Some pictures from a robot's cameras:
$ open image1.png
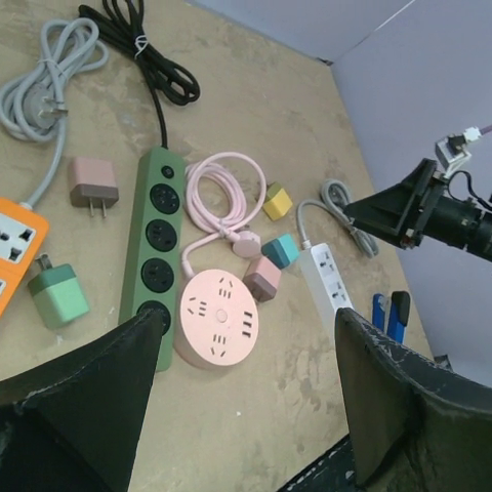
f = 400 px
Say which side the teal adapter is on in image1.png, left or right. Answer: Left.
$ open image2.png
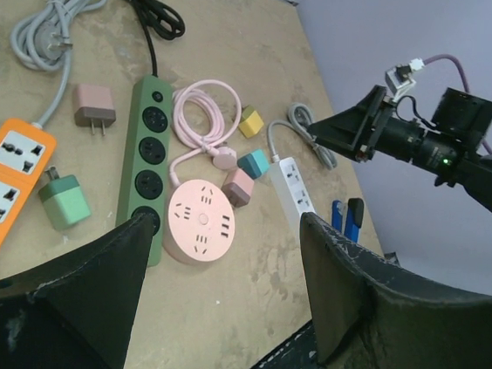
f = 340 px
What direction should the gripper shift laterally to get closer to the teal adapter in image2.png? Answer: Left.
